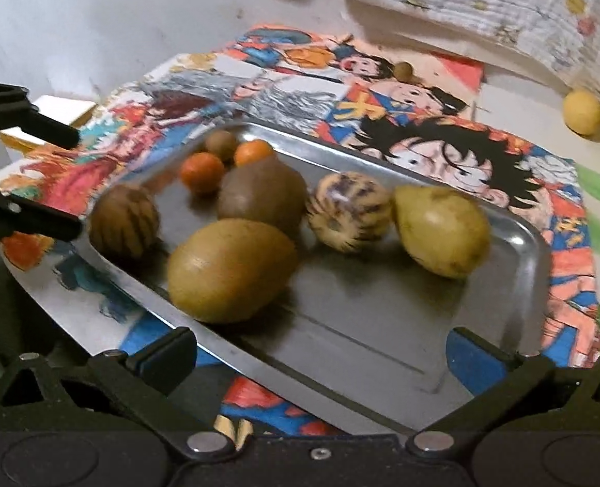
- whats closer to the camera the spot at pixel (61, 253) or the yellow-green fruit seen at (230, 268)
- The yellow-green fruit seen at (230, 268) is closer to the camera.
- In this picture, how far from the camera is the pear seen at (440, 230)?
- Roughly 20.7 cm.
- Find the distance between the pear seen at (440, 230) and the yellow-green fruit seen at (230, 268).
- 11.6 cm
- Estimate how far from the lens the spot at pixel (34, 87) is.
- I'd say 109.9 cm.
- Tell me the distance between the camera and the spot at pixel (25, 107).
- It's roughly 22.6 cm from the lens.
